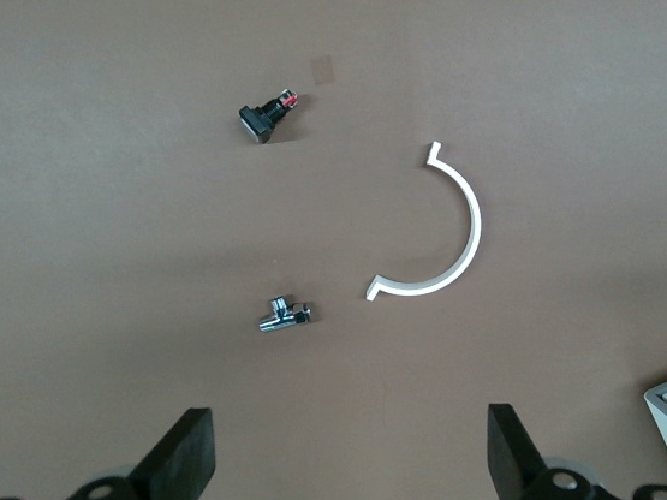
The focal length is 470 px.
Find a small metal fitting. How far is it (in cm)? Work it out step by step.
Pixel: (284, 316)
Endpoints: (279, 298), (286, 327)
Size in pixels = sqrt((286 - 279)^2 + (327 - 298)^2) = 30 px
Real size ≈ 3.6 cm
Distance = focal length * real size / size in pixels = 470 * 3.6 / 30 = 56.4 cm
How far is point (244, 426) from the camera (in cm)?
58.5
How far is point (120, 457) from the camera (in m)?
0.592
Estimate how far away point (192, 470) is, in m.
0.135
